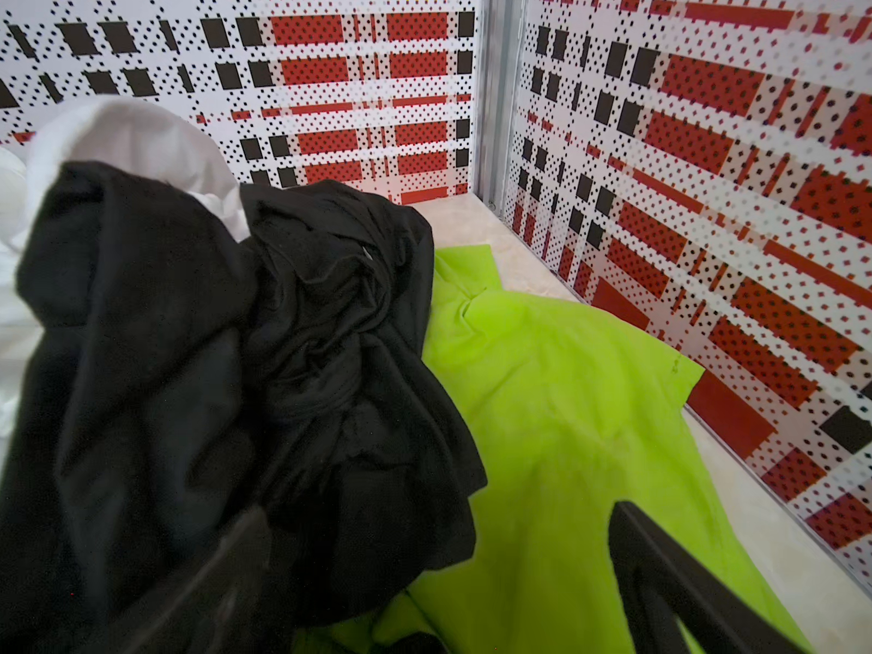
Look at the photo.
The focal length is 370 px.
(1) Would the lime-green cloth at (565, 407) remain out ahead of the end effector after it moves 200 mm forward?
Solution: no
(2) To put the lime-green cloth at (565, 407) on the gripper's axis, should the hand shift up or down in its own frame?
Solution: To aim directly at the lime-green cloth at (565, 407), the end effector must shift, in its own frame, down.
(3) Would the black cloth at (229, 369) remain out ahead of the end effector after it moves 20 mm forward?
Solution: yes
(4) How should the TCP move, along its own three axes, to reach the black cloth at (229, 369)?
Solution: The TCP reaches the black cloth at (229, 369) after a tool-frame translation of 0.066 m to the left, 0.022 m up and 0.036 m forward.
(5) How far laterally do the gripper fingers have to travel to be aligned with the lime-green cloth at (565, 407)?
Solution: The side-to-side move that centers the gripper on the lime-green cloth at (565, 407) is 0.075 m to the right.
